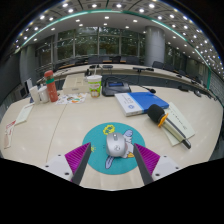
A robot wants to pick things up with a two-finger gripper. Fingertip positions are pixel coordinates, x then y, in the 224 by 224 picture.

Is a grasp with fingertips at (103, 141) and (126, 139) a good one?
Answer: Yes

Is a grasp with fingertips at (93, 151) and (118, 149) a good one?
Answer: No

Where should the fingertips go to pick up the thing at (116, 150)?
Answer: [[103, 145], [127, 145]]

